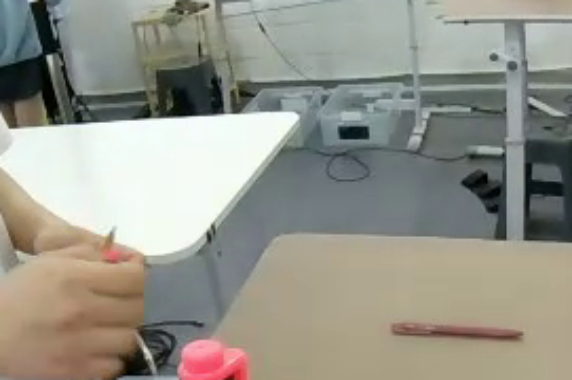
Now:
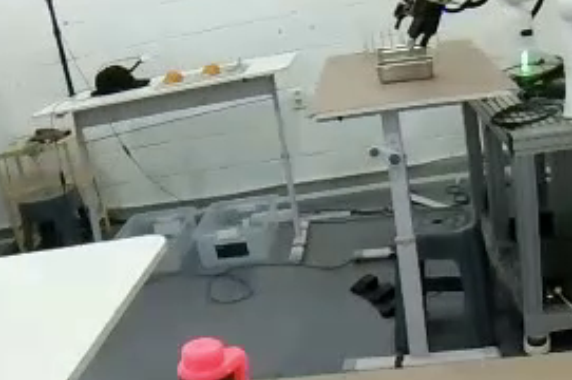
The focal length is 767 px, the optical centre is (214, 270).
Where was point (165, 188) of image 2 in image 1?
[295, 67]
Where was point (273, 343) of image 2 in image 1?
[384, 221]
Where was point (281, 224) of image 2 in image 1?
[404, 113]
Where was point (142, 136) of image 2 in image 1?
[278, 15]
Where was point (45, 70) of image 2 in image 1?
out of view
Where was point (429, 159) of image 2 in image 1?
[552, 66]
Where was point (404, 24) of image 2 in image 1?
out of view
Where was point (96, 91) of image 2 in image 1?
out of view
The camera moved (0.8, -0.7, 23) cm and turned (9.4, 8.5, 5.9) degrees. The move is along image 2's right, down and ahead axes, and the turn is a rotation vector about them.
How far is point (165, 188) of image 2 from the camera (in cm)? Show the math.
Same point in image 1: (295, 67)
Lens distortion: too large to triangulate
Depth ≈ 436.0 cm
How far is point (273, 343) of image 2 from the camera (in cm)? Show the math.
Same point in image 1: (384, 221)
Lens distortion: small
With the camera's turn undone = (384, 221) rotated by (-9.4, -8.5, -5.9) degrees = (268, 336)
Shift in y = 336 − 343 = -7 px, too small to triangulate
Depth ≈ 291.1 cm
